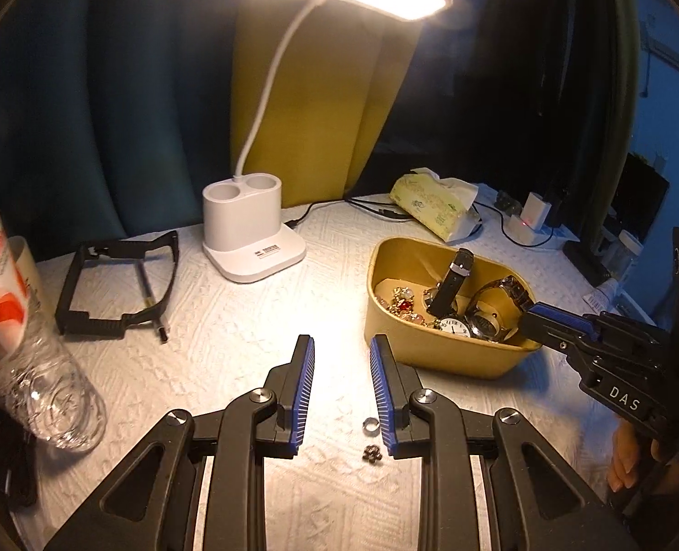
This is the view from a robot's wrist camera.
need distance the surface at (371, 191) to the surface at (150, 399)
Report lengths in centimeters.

45.0 cm

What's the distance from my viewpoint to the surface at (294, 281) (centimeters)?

28.2 cm

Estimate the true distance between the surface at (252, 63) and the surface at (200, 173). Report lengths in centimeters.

14.9 cm

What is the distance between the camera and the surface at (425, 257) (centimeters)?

27.8 cm

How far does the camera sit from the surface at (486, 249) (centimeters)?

39.1 cm

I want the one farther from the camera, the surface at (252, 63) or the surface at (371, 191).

the surface at (371, 191)

